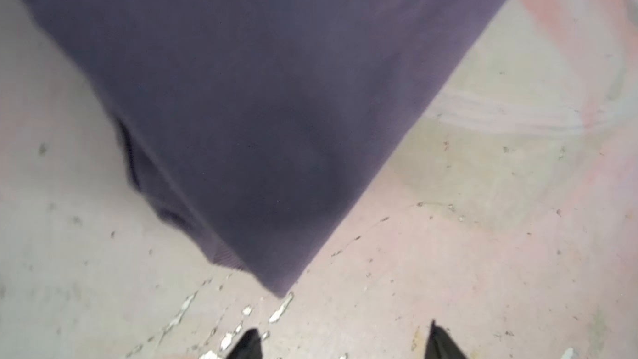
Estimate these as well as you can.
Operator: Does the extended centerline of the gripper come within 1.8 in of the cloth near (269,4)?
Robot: No.
